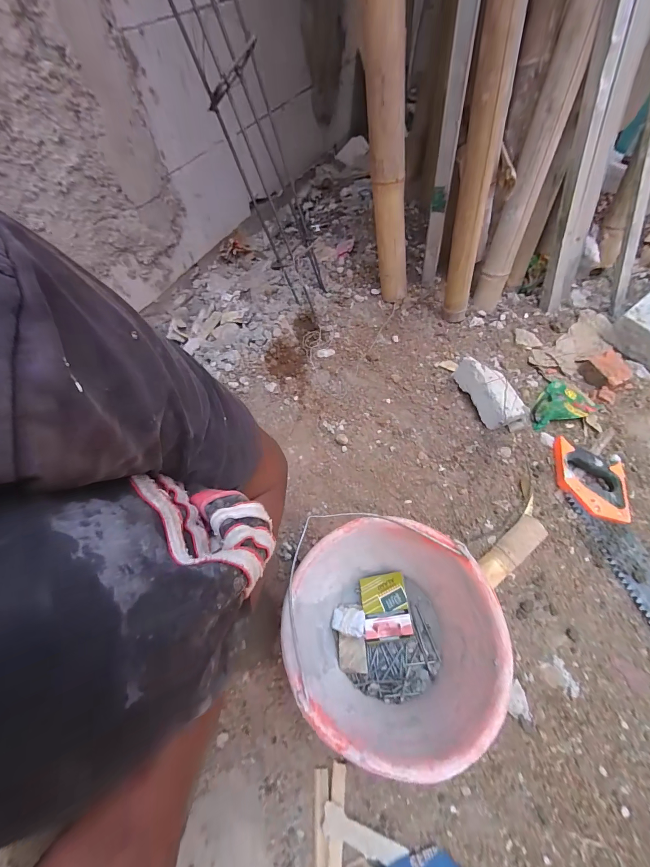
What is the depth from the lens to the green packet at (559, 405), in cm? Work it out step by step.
Opposite edges: (531, 411), (596, 411)
True size parallel to the image plane ≈ 13.1 cm
Apparent size = 596 - 531 = 65 px
Focal length ≈ 330 px
Depth = focal length × true size / apparent size = 330 × 13.1 / 65 = 66.5 cm
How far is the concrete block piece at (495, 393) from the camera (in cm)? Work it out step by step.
Opposite edges: (462, 358), (510, 426)
True size parallel to the image plane ≈ 16.9 cm
Apparent size = √((510 - 462)² + (426 - 358)²) = 83 px
Depth = focal length × true size / apparent size = 330 × 16.9 / 83 = 67.2 cm
